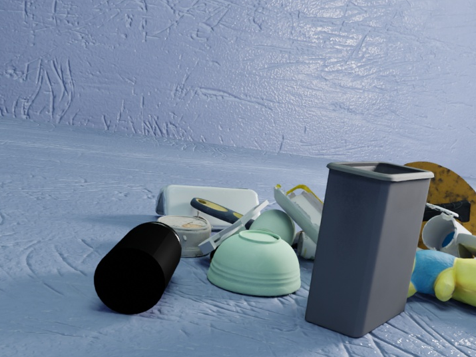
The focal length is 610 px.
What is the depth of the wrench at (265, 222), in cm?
121.0
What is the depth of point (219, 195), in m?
1.256
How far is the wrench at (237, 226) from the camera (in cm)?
112.0
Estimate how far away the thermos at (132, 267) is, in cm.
84.8
